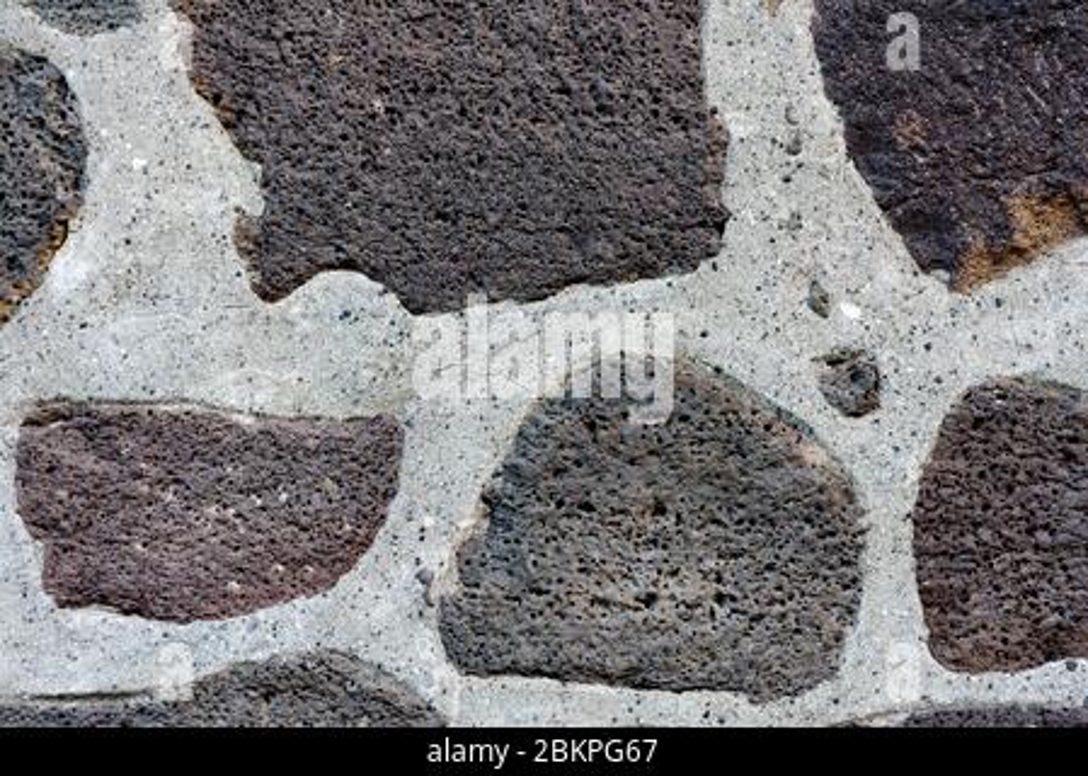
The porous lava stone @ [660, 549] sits 1.9m from the camera.
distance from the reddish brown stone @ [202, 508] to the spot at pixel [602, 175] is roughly 0.3m
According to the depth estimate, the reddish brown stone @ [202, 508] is 1.9m from the camera.
